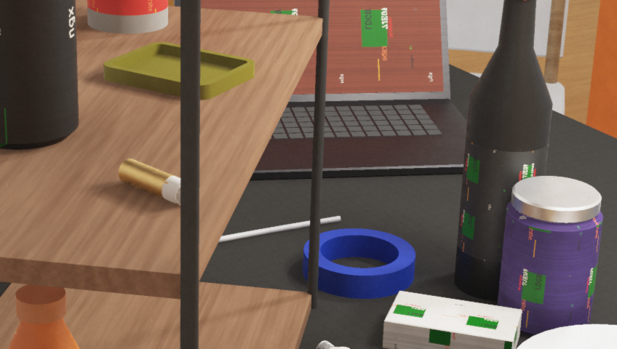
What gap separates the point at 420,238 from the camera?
143.3 centimetres

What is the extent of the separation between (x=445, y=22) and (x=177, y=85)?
35.96 inches

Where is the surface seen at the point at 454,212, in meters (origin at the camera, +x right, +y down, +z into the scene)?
(0.157, 0.041, 1.499)

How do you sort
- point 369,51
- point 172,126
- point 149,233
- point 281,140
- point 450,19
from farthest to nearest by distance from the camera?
point 450,19
point 369,51
point 281,140
point 172,126
point 149,233

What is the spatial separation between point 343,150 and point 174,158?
30.74 inches

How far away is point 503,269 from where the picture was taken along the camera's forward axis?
1245mm

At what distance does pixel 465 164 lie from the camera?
1.288 metres

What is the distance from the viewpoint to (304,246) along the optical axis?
1347 mm

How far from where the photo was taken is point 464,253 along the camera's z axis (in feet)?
4.290

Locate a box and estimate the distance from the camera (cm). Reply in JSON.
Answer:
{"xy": [449, 324], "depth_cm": 119.9}

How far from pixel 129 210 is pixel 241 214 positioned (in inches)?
27.36

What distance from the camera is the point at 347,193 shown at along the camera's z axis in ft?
5.047

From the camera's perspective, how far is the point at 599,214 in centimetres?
122.2

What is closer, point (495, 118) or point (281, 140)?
point (495, 118)

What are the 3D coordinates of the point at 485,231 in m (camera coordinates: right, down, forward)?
(0.163, 0.053, 1.283)

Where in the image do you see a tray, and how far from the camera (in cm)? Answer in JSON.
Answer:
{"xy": [164, 70], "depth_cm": 101.6}

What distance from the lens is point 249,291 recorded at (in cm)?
127.3

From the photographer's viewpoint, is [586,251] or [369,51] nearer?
[586,251]

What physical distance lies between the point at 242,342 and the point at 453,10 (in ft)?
5.694
